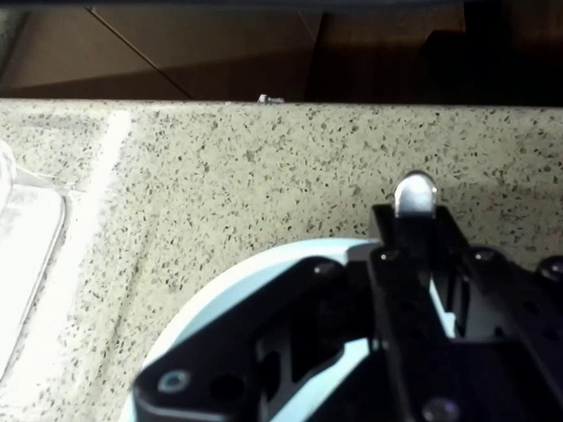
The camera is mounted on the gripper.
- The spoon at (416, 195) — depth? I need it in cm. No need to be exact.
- 16 centimeters.
